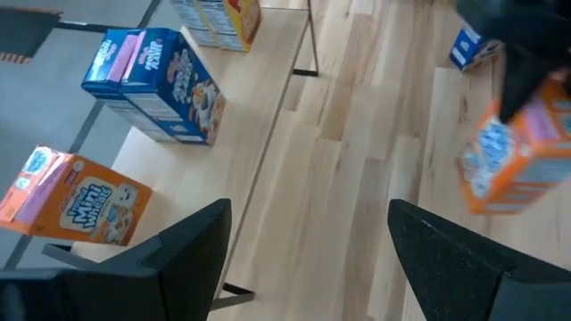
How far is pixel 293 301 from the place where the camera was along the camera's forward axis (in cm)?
41.5

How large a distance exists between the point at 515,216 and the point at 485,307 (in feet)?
1.445

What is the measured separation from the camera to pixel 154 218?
33.8cm

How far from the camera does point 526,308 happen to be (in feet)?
0.171

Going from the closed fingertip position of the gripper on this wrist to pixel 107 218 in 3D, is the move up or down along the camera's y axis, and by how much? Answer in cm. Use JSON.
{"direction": "down", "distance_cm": 3.7}

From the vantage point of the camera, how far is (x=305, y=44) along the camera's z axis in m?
0.582

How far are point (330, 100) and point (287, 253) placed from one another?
0.277 m

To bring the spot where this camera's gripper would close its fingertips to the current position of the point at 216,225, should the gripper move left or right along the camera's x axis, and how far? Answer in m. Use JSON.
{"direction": "left", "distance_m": 0.032}

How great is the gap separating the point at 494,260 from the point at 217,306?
30.0 centimetres

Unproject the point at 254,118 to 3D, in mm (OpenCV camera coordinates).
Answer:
(-41, -56, 365)

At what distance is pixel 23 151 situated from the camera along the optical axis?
178.7 centimetres

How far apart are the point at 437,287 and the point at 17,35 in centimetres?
319.6

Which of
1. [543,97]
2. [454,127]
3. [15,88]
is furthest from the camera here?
[15,88]

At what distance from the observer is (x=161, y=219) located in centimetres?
33.6

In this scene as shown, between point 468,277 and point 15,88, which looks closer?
point 468,277

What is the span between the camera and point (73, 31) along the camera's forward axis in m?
2.121

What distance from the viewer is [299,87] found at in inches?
21.55

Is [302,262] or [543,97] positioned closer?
[543,97]

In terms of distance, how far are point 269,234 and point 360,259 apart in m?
0.142

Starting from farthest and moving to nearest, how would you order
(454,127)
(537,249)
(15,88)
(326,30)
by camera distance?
(15,88) > (326,30) > (454,127) > (537,249)

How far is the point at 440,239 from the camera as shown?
0.248 ft

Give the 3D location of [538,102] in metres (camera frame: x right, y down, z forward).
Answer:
(0.190, -0.046, 0.216)

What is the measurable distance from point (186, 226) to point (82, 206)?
24.2cm

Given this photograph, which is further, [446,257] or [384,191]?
[384,191]

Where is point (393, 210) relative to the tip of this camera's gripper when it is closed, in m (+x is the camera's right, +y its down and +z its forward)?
(0.028, -0.002, -0.006)

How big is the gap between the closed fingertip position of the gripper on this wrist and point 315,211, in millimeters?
354

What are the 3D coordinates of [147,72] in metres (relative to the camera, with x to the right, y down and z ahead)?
(-0.123, -0.080, 0.254)
